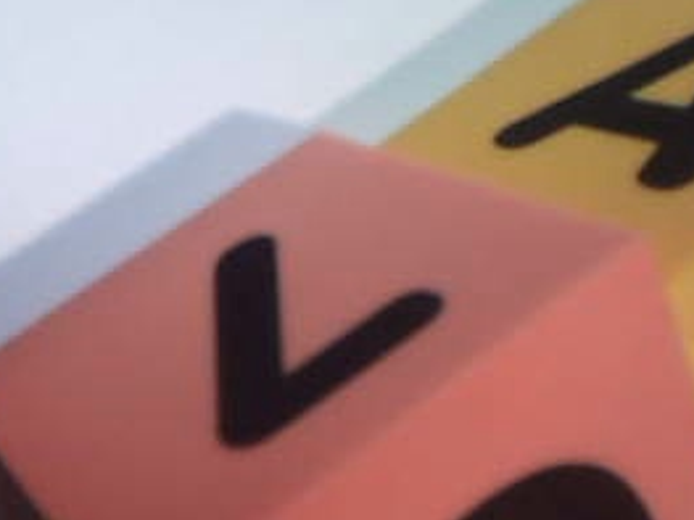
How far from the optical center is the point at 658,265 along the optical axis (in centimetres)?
10.0

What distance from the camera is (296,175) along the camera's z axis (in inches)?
5.13

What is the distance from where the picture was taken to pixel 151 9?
124mm

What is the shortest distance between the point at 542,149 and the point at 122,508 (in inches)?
2.33

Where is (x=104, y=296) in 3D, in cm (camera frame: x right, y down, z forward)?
(-2.5, 0.4, 12.3)

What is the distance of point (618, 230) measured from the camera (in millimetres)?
99

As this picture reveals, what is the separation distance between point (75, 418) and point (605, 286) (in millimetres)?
47

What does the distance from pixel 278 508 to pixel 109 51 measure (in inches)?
2.26

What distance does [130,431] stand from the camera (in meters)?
0.101

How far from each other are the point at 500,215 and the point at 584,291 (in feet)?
0.046

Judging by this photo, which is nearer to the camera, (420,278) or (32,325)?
(420,278)

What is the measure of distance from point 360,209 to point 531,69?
0.036 m

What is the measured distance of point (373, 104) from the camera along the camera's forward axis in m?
0.142

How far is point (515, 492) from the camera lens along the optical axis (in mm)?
97

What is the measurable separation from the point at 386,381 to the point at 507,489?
0.014 m

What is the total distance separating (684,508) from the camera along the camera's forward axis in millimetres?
109

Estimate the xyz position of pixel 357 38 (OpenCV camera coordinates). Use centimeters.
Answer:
(0.1, -2.5, 13.8)

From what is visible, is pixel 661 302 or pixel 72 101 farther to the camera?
pixel 72 101

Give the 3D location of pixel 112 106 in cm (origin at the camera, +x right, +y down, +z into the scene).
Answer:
(-2.5, -1.6, 12.4)

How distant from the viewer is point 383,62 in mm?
141

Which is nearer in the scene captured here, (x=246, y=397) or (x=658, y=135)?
(x=246, y=397)
